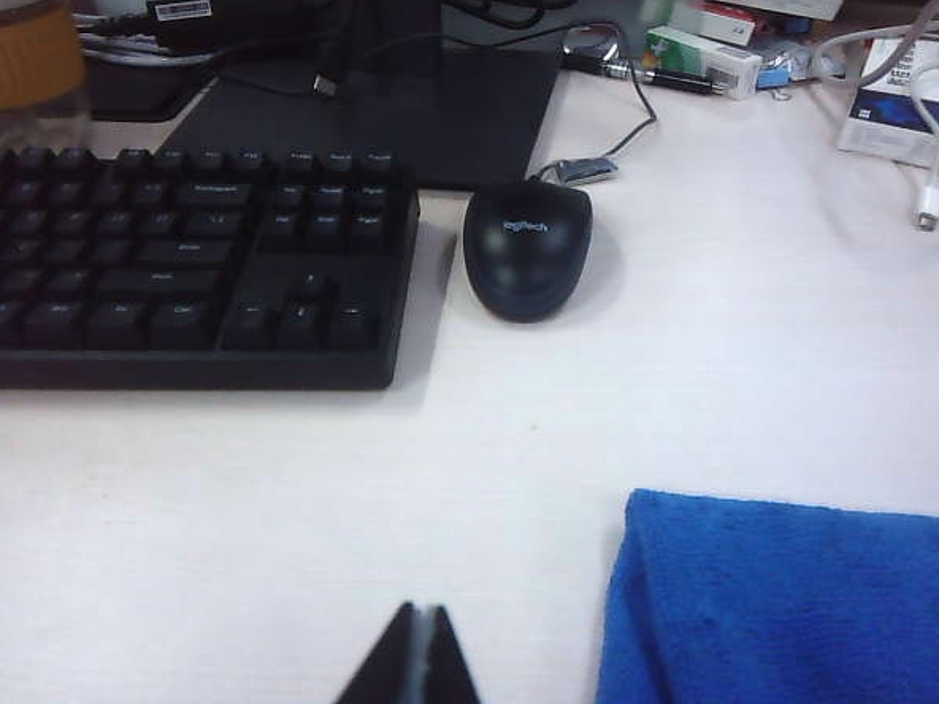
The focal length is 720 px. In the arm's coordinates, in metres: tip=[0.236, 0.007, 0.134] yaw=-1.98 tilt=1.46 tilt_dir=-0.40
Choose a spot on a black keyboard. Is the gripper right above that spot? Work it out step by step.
Black keyboard: pixel (178, 268)
Where the gripper would land: below the picture
Error right in the picture: about -0.127 m
Error up in the picture: about 0.202 m
Picture right, in the arm's axes = (cos(yaw), sin(yaw)) = (cos(-1.98), sin(-1.98)) = (-0.398, -0.917)
Picture up, in the arm's axes = (-sin(yaw), cos(yaw)) = (0.917, -0.398)
Move = error right * picture right + error up * picture up = -0.127 * (-0.398, -0.917) + 0.202 * (0.917, -0.398) = (0.236, 0.036) m
Target = tip + move = (0.236, 0.007) + (0.236, 0.036) = (0.472, 0.043) m
Length of the move = sqrt(0.236^2 + 0.036^2) = 0.239 m
Lined up (within 0.02 m)? 0.239 >= 0.02, so no
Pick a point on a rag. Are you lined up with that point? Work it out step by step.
Rag: pixel (797, 601)
Where the gripper would land: below the picture
Error right in the picture: about 0.092 m
Error up in the picture: about 0.067 m
Picture right, in the arm's axes = (cos(yaw), sin(yaw)) = (cos(-1.98), sin(-1.98)) = (-0.398, -0.917)
Picture up, in the arm's axes = (-sin(yaw), cos(yaw)) = (0.917, -0.398)
Move = error right * picture right + error up * picture up = 0.092 * (-0.398, -0.917) + 0.067 * (0.917, -0.398) = (0.025, -0.111) m
Target = tip + move = (0.236, 0.007) + (0.025, -0.111) = (0.261, -0.104) m
Length of the move = sqrt(0.025^2 + (-0.111)^2) = 0.114 m
Lined up (within 0.02 m)? 0.114 >= 0.02, so no
